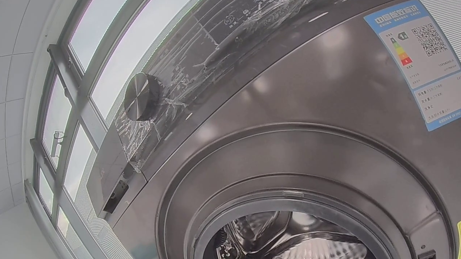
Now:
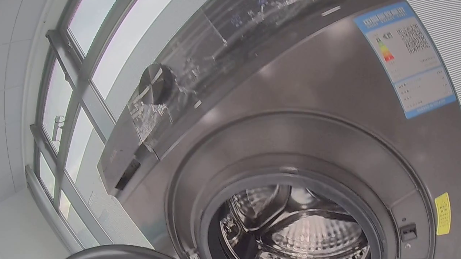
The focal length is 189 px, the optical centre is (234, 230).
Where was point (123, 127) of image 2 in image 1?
[110, 144]
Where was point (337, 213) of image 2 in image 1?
[340, 235]
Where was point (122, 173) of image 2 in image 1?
[110, 195]
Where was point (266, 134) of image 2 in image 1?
[266, 153]
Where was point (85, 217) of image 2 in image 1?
[83, 235]
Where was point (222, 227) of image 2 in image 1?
[218, 253]
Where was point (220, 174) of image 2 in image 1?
[214, 198]
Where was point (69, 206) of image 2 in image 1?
[68, 224]
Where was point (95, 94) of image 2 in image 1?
[94, 111]
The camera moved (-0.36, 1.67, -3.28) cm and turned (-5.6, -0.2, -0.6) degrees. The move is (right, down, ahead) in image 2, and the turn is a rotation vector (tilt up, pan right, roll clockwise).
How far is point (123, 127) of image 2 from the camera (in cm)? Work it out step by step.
Match in image 1: (110, 144)
Lens distortion: too large to triangulate
Depth ≈ 27.6 cm
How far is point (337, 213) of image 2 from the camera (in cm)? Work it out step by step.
Match in image 1: (340, 235)
Lens distortion: too large to triangulate
Depth ≈ 50.8 cm
